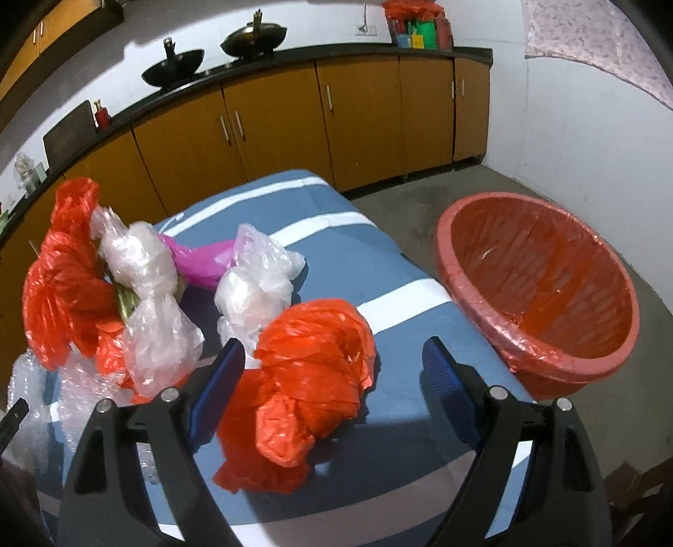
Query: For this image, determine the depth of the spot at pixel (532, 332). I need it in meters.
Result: 0.343m
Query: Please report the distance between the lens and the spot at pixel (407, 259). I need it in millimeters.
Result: 232mm
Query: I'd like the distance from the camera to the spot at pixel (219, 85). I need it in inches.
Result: 27.1in
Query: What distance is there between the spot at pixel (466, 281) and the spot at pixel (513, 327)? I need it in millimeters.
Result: 57mm
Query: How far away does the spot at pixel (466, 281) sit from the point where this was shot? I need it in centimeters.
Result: 19.4cm
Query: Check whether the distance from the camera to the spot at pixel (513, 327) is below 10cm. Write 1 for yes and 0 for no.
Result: 0
